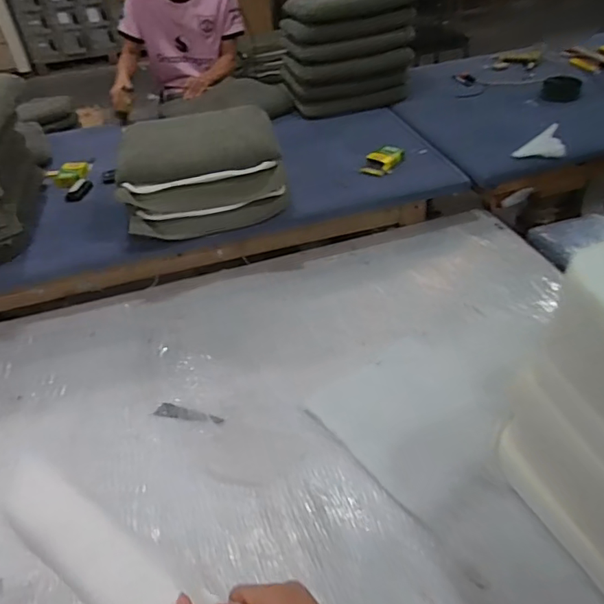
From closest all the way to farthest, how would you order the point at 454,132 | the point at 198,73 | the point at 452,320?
the point at 452,320
the point at 454,132
the point at 198,73

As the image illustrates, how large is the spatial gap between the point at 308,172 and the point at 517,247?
76.4cm

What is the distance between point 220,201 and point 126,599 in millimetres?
1050

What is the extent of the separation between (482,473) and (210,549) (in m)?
0.500

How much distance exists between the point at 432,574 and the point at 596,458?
32.2 cm

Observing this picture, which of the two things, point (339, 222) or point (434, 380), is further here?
point (339, 222)

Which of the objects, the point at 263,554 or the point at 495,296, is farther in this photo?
the point at 495,296

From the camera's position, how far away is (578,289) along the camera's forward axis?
0.710 m

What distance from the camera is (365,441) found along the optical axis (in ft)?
3.340

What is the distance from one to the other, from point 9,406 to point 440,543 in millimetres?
966

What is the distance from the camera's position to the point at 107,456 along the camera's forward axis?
104.6 cm

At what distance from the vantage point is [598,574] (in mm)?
787

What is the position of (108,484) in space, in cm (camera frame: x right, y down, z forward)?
(-37.6, 35.5, 99.8)

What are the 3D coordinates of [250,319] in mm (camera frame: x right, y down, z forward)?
(-131, 45, 1324)

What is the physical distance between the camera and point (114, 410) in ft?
3.739

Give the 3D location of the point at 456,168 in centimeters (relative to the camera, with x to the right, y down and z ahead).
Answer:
(46.3, -40.0, 154.1)

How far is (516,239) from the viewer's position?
58.95 inches

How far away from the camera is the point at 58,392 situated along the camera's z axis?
1194mm

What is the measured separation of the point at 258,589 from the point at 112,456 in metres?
0.645

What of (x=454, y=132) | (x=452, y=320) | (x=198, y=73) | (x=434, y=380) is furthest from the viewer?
(x=198, y=73)

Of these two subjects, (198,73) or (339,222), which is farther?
(198,73)

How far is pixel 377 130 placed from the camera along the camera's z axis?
1.696 metres

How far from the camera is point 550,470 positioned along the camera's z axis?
0.832 meters
